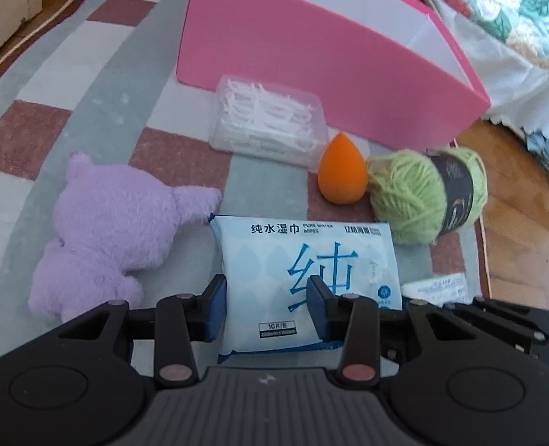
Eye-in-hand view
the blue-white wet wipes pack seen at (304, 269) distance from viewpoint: 165 mm.
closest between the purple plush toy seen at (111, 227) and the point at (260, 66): The purple plush toy seen at (111, 227).
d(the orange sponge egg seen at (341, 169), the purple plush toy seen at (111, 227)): 158 mm.
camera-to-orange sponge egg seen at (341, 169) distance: 220 mm.
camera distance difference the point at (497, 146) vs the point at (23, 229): 323 mm.
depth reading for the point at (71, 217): 138 mm.
